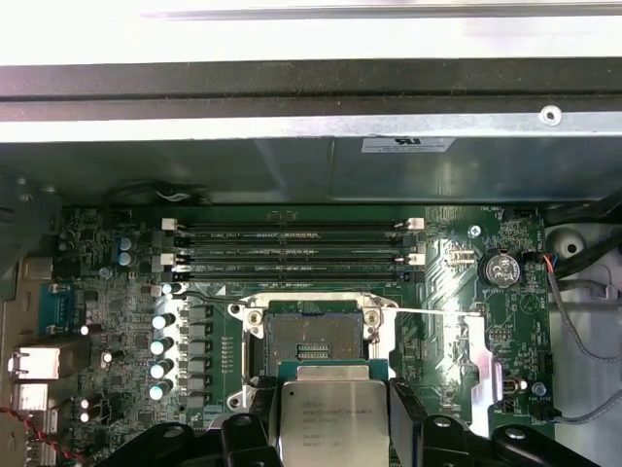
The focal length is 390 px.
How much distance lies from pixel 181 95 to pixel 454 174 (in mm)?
125

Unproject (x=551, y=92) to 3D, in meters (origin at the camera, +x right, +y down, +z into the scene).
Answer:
(0.056, -0.034, 0.088)

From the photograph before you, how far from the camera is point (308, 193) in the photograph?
0.686ft

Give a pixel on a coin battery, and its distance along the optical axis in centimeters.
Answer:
[501,268], 22.8 centimeters

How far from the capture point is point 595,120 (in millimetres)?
88

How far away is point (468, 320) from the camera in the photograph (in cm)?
18.6

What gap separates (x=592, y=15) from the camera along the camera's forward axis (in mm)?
263

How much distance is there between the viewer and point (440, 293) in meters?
0.232

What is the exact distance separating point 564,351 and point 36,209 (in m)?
0.314

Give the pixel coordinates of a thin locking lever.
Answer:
[427,311]

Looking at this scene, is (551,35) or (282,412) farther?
(551,35)

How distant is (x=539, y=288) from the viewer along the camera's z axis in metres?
0.232

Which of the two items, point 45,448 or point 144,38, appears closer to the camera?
point 45,448

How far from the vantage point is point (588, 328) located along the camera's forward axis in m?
0.243

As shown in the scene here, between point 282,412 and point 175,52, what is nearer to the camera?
point 282,412

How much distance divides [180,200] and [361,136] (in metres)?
0.169

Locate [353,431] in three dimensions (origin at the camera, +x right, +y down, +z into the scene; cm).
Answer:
(1.5, 7.1, 14.1)

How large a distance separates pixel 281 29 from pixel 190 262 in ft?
0.564

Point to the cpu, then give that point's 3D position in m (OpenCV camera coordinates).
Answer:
(330, 420), at (0.007, 0.068, 0.141)

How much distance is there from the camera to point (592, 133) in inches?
3.48
